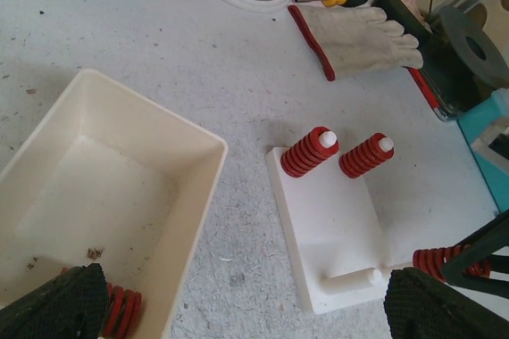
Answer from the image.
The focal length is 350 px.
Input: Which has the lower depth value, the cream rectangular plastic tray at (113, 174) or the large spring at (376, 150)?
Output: cream rectangular plastic tray
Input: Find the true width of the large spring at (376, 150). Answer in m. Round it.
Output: 0.03
